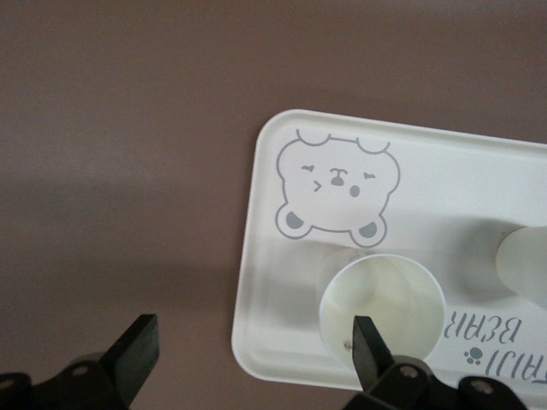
Input: How much approach distance remains between the fingertips and the cup near (382, 303) in cm? Leave out the unit.
Output: 10.1
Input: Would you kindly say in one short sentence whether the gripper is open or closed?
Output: The gripper is open.
Input: how much to nudge the hand left or right for the cup near (382, 303)
Use cm. Leave out the unit. Count right as positive.
Output: +9.6
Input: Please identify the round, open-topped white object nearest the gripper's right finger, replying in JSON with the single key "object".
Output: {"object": "cup"}
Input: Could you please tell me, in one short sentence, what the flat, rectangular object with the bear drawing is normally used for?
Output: It is normally used for carrying or serving food, drinks and other small items.
